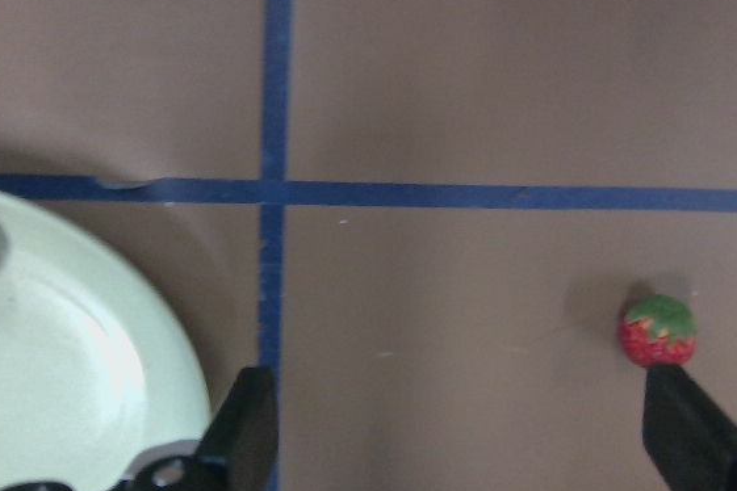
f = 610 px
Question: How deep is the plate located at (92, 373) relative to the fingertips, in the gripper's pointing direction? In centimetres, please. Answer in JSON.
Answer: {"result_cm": 7.7}

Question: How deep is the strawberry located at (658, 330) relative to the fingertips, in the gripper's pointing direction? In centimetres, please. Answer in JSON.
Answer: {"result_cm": 9.6}

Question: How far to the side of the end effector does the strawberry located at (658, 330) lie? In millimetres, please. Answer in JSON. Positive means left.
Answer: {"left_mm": -88}

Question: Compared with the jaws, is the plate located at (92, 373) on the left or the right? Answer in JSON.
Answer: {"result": "left"}

